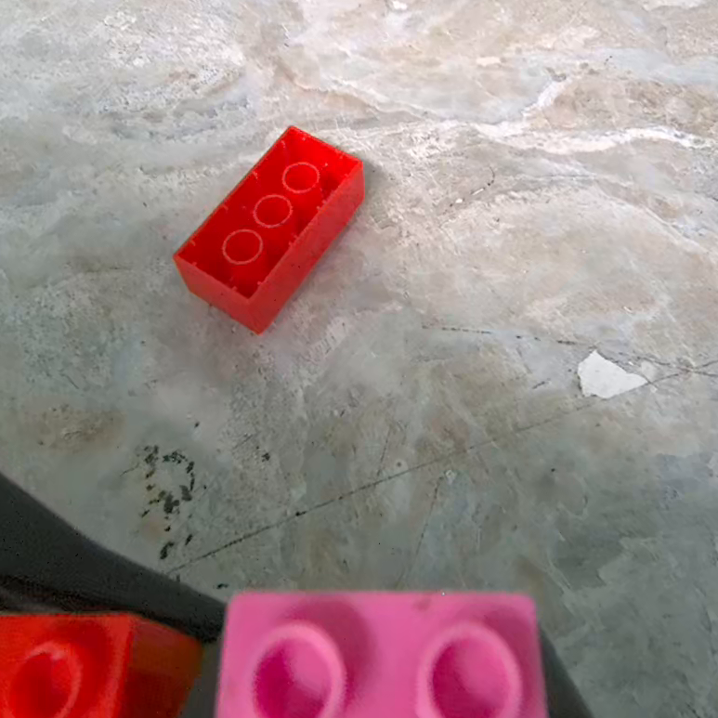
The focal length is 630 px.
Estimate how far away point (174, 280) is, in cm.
21.4
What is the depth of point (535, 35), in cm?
28.1
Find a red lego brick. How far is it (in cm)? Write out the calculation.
Position in the image: (279, 220)
Edges: (211, 303), (332, 146)
Apparent size = √((332 - 211)² + (303 - 146)²) = 198 px
True size ≈ 6.6 cm
Depth = focal length · true size / apparent size = 630 · 6.6 / 198 = 21.0 cm
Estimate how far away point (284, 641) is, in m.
0.057
